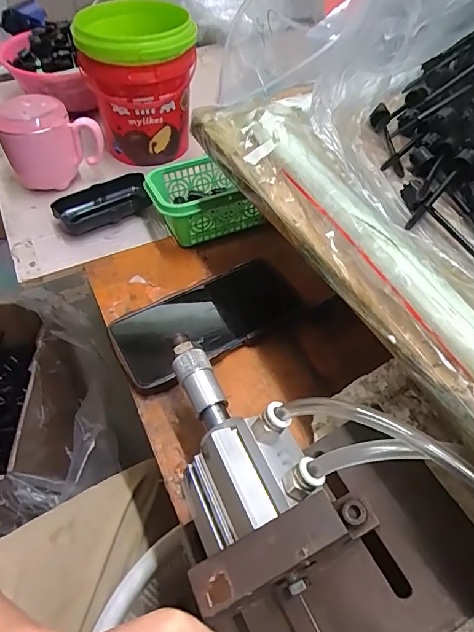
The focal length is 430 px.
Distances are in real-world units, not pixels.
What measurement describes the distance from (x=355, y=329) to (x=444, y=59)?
0.24 meters

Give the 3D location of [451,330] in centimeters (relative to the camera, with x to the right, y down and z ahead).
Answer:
(9.9, 0.6, 20.0)

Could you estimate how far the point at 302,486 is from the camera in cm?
20.6

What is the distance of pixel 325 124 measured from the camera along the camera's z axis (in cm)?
25.7

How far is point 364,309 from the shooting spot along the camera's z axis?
0.753ft

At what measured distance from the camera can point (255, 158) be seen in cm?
31.1

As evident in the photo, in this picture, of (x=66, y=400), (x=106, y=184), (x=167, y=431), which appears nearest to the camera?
(x=167, y=431)

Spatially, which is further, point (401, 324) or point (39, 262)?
point (39, 262)

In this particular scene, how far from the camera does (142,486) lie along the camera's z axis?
1.580 feet

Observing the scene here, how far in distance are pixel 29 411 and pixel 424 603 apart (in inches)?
22.67

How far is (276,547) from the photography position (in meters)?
0.19

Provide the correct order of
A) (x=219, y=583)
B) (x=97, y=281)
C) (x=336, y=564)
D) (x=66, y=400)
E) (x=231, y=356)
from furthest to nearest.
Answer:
(x=66, y=400), (x=97, y=281), (x=231, y=356), (x=336, y=564), (x=219, y=583)

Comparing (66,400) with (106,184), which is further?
(66,400)

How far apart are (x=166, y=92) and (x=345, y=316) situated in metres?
0.33

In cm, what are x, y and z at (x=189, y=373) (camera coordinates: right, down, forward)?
(-3.0, 3.7, 27.6)

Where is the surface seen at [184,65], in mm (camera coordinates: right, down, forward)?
(-59, -284, 473)

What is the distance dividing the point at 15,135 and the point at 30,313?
0.39 metres

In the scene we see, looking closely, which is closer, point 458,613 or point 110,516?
point 458,613

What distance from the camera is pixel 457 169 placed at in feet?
0.90

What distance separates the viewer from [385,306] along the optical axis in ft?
0.73

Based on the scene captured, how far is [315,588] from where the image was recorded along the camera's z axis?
236mm

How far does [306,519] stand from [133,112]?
1.509 ft

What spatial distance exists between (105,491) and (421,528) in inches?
13.76
